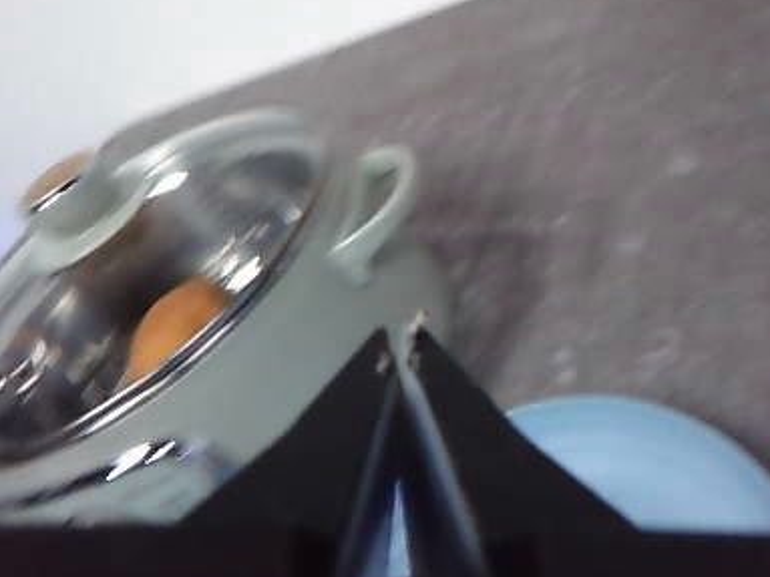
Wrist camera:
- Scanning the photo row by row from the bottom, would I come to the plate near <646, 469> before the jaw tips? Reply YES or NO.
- YES
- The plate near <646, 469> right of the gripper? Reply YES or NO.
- YES
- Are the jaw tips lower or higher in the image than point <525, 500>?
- higher
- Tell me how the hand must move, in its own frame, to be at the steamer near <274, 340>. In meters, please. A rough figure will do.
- left 0.05 m, down 0.13 m, forward 0.21 m
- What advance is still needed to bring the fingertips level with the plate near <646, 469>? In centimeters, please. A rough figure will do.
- ~18 cm
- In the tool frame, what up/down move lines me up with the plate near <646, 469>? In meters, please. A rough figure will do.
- down 0.17 m
